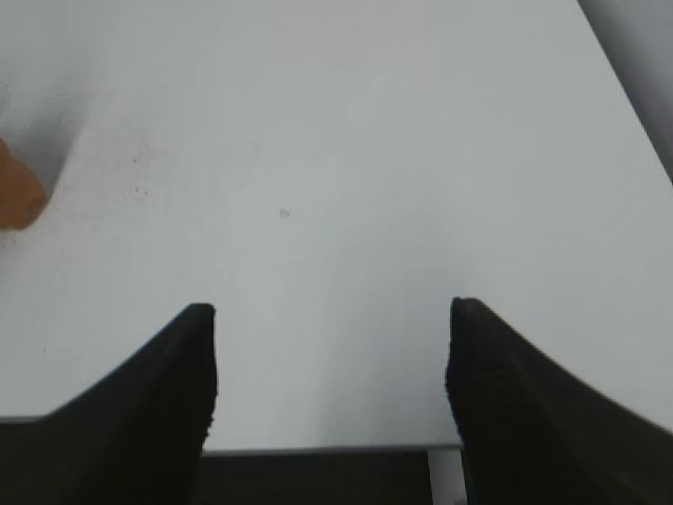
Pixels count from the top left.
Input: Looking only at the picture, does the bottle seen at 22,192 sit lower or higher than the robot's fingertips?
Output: Higher.
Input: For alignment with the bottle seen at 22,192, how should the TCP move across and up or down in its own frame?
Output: Left: 24.0 centimeters, then down: 6.7 centimeters.
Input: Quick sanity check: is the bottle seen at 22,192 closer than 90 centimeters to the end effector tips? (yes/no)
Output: Yes.
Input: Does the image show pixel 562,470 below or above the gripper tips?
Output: Below.
